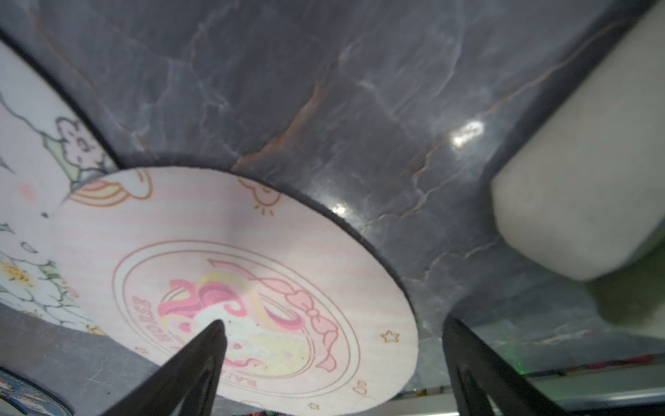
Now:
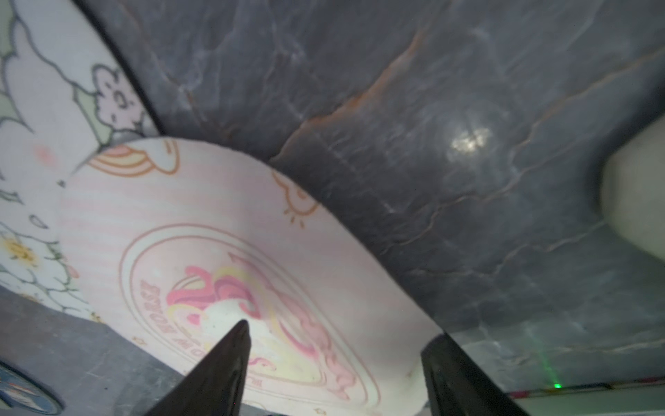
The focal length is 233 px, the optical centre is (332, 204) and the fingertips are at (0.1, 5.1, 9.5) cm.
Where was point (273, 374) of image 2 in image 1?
[265, 373]
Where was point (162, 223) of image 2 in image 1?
[143, 243]
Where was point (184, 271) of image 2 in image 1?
[169, 285]
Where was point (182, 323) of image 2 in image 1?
[175, 332]
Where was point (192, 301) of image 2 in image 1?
[180, 310]
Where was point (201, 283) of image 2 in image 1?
[186, 294]
